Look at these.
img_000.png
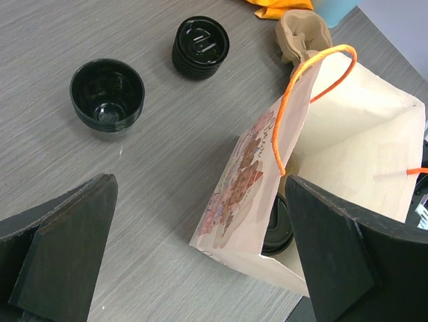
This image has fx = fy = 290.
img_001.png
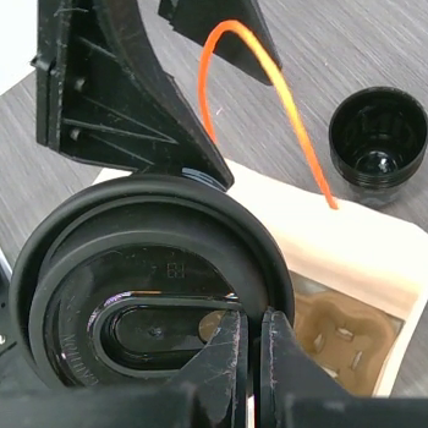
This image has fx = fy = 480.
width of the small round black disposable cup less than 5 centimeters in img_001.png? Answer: no
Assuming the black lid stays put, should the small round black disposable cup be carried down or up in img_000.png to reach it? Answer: down
